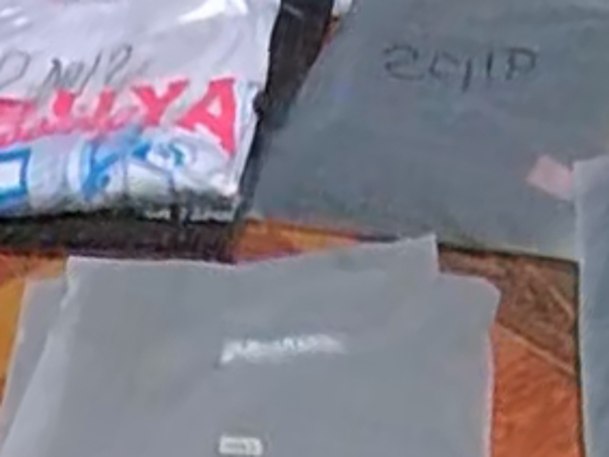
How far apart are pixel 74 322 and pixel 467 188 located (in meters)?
0.244

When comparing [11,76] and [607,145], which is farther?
[11,76]

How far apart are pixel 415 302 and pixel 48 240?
0.241 m

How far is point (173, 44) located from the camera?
0.909 metres

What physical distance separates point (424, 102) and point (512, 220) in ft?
0.404

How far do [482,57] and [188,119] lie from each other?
0.639ft

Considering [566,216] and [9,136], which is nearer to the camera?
[566,216]

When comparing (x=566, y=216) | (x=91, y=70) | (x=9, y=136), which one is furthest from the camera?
(x=91, y=70)

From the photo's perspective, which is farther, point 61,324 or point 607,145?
point 607,145

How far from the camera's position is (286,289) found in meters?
0.726

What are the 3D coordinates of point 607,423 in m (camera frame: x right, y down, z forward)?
(0.145, 0.094, 0.651)

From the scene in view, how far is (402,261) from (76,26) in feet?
1.139

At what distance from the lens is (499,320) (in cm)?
73.0

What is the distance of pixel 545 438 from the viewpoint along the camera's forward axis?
0.667 m

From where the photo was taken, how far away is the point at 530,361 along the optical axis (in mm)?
709

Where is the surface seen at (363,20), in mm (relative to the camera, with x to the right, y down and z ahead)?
(43, -149, 993)

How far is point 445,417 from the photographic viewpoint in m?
0.641

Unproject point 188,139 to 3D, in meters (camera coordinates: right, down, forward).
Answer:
(-0.067, -0.052, 0.818)

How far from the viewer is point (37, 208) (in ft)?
2.718

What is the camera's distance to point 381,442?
0.632 meters

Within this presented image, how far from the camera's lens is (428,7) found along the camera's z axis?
966 mm

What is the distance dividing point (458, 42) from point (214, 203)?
212 mm

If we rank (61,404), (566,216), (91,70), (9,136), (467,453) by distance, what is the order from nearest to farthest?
(467,453) → (61,404) → (566,216) → (9,136) → (91,70)
